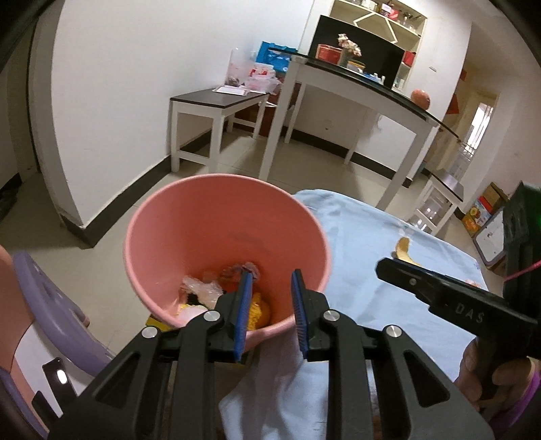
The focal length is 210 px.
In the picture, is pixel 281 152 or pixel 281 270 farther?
pixel 281 152

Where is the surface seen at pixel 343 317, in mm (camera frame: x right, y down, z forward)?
(30, 39, 76)

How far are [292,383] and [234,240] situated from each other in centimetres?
24.6

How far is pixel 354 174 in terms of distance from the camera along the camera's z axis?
1.727 meters

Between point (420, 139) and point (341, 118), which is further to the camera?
point (341, 118)

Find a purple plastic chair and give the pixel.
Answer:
(50, 304)

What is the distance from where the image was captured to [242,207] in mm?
311

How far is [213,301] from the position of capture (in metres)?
0.326

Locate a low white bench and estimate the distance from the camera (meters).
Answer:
[216, 97], 0.924 meters

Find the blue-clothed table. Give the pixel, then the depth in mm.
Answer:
[365, 237], 314 mm

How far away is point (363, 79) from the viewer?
0.524 meters

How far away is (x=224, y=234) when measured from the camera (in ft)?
1.114

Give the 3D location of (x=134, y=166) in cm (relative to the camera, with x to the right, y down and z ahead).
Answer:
(-62.8, -26.2, 78.0)

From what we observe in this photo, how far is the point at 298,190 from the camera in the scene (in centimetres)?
129.4

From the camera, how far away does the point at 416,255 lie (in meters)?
0.321

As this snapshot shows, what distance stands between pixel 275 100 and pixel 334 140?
69.3cm

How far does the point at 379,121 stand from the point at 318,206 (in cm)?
184.7

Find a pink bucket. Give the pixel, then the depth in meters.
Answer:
[189, 223], 0.293 meters

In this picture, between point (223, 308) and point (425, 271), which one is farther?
point (425, 271)

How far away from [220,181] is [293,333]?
217 mm

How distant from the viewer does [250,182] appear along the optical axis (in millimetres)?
290

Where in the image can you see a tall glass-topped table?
(365, 84)
